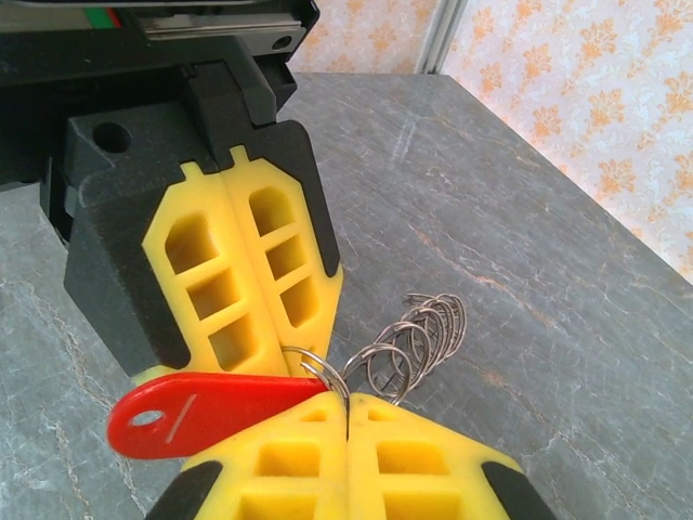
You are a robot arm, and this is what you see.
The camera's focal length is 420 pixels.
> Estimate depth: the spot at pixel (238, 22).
4.2 inches
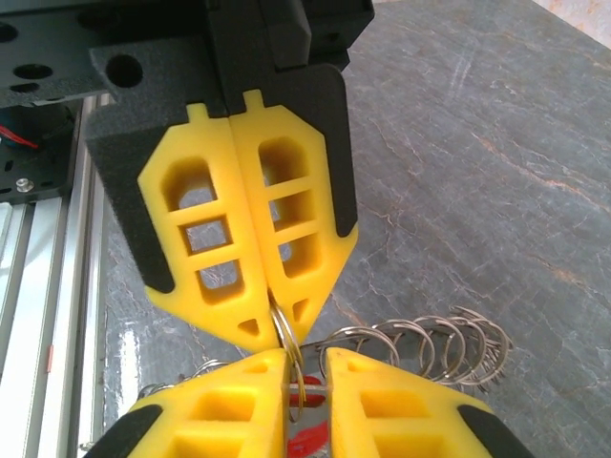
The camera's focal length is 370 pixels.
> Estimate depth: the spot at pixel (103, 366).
9.9 inches
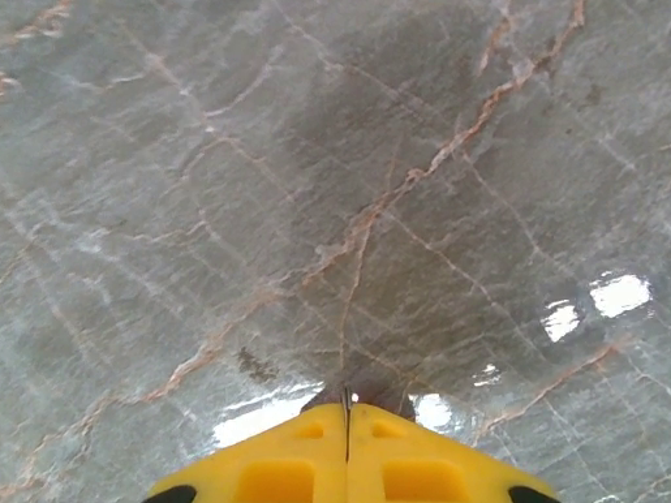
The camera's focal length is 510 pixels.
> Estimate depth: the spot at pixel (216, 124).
3.6 inches
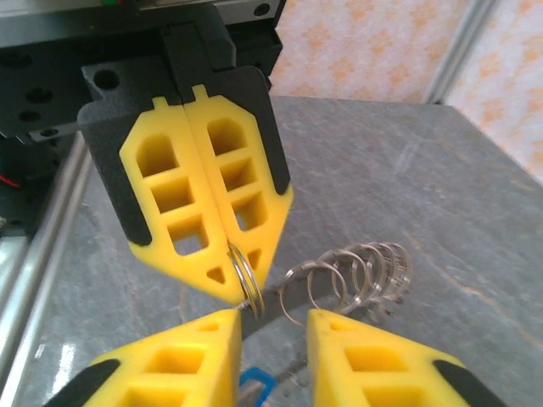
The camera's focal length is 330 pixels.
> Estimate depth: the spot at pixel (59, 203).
14.5 inches
